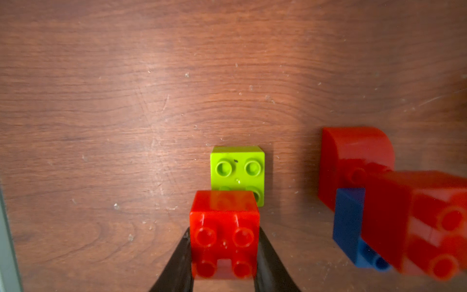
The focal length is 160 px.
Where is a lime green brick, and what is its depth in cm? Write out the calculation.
Location: (237, 171)
Endpoints: (211, 176), (264, 176)
Size in pixels = 264 - 211 = 53 px
True size ≈ 3.1 cm
Depth = focal length × true size / size in pixels = 160 × 3.1 / 53 = 9.4 cm
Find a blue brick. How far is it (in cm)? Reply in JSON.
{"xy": [349, 222], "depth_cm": 8.3}
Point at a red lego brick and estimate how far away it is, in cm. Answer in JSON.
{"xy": [224, 235], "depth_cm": 7.5}
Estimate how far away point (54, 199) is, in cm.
12.3
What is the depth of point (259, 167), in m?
0.093
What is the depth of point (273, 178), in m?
0.115
